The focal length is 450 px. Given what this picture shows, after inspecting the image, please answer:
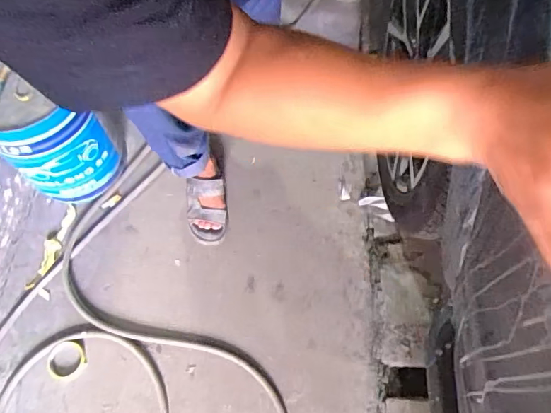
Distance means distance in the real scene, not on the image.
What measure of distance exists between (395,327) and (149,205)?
701mm

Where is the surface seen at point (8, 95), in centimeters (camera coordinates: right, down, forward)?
(-59.1, -24.6, 98.2)

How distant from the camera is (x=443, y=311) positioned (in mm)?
794

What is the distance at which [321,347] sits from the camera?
41.31 inches

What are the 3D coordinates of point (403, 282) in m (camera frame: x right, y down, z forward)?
(0.308, 0.183, 1.090)

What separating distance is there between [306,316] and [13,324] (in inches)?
28.74

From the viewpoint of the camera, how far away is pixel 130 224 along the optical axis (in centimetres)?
119.9

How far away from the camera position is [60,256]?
116.2cm

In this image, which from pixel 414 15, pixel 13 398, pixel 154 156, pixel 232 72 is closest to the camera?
pixel 232 72

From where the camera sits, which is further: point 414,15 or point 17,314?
point 17,314

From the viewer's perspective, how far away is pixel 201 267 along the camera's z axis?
1.157 meters

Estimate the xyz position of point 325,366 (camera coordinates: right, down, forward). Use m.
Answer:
(0.113, 0.366, 1.031)

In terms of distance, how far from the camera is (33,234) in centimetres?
125.1

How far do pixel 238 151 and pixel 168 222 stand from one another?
27.8cm

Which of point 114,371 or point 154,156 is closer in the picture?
point 114,371

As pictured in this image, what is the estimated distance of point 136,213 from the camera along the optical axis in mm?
1212

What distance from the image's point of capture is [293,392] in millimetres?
1010

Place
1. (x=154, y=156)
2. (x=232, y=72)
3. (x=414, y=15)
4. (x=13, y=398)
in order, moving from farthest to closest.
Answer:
(x=154, y=156)
(x=13, y=398)
(x=414, y=15)
(x=232, y=72)

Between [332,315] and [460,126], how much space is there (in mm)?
875

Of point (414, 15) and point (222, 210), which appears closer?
point (414, 15)

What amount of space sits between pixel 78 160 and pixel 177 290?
406mm

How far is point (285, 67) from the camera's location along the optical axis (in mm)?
330

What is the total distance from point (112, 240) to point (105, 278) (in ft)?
0.338
